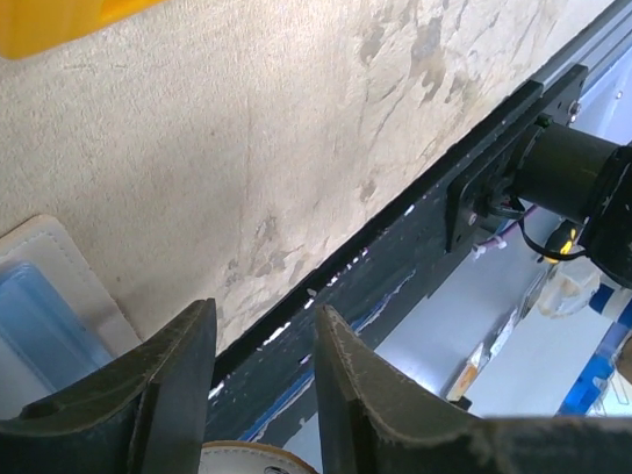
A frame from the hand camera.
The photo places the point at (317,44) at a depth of 179 mm.
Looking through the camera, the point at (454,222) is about 358 mm away.
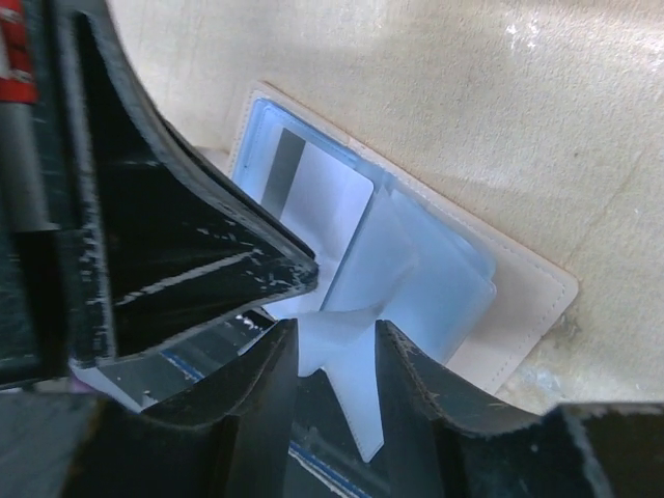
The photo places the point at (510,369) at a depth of 168 mm.
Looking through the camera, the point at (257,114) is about 205 mm away.
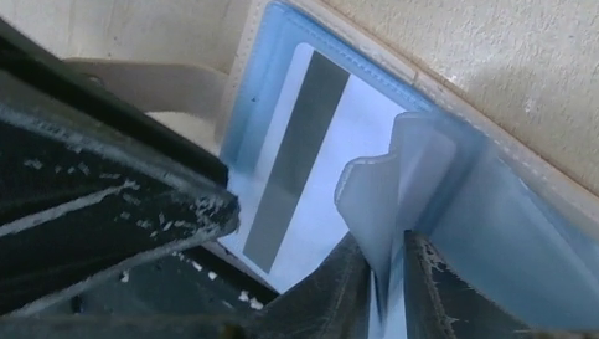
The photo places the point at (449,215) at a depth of 144 mm.
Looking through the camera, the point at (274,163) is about 177 mm away.
